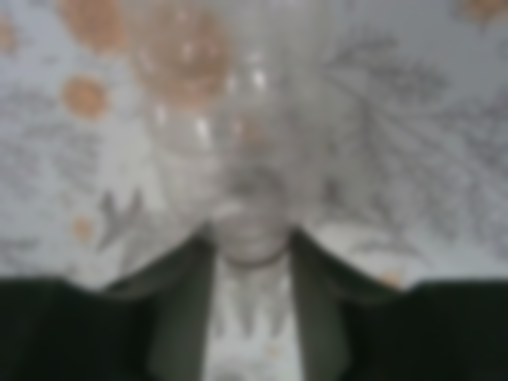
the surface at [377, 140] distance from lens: 5.4 inches.
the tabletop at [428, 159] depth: 5.4 inches.
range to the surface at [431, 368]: 1.3 inches.
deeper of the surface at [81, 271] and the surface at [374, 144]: The surface at [81, 271].
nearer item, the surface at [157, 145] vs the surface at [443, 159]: The surface at [443, 159].
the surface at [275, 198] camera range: 4.8 inches.
